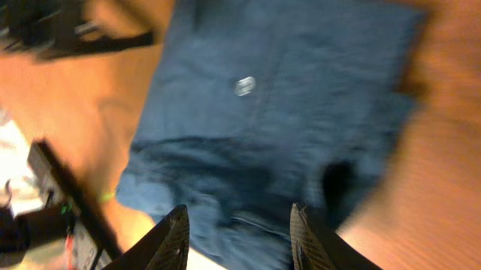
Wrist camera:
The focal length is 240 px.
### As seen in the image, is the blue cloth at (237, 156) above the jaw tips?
Yes.

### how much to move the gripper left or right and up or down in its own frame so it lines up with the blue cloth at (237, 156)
1 mm left, 46 mm down.

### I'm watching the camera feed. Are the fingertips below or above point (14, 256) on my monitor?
Above.

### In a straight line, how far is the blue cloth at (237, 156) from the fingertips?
Roughly 141 mm.

